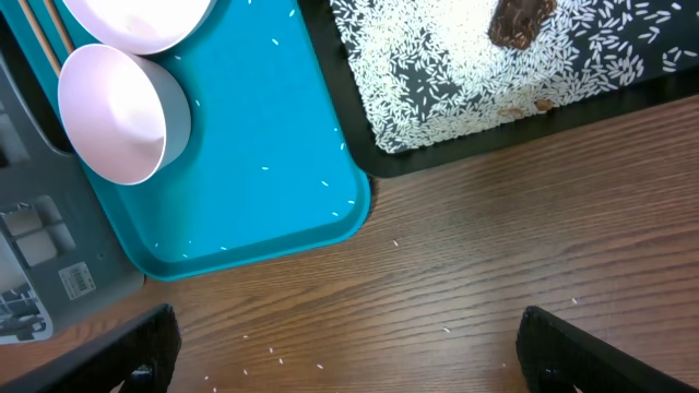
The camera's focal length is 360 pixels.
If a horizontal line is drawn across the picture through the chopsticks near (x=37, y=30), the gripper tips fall below it.
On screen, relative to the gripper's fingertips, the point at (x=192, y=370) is lower.
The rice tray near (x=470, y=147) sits 0.196 m from the gripper's fingertips.
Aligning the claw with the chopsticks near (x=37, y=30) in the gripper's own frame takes 0.309 m left and 0.075 m up.
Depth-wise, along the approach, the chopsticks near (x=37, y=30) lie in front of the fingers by 0.312 m.
